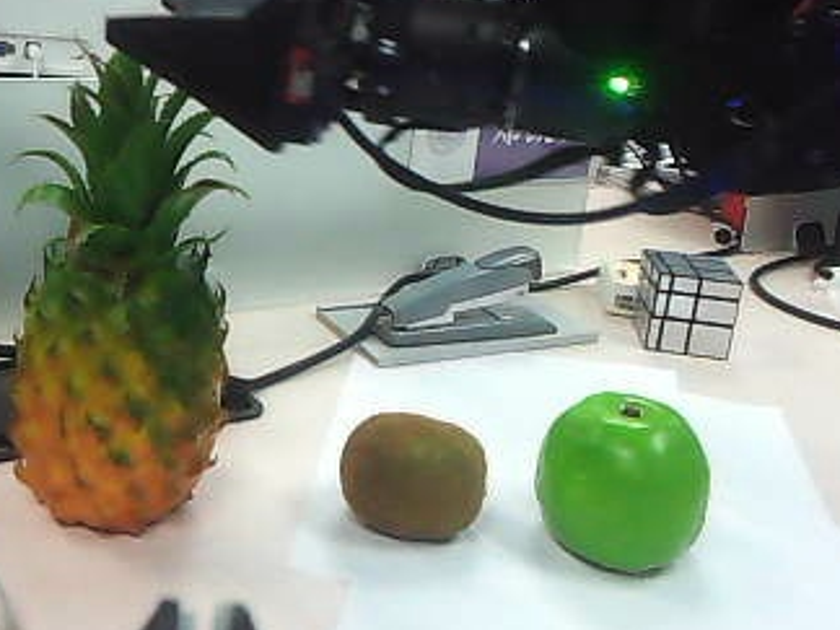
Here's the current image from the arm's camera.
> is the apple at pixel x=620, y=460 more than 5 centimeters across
Yes
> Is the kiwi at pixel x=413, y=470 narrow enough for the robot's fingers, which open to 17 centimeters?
Yes
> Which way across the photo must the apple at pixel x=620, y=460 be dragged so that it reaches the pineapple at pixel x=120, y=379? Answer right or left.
left
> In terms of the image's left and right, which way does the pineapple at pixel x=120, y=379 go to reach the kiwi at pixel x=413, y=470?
right
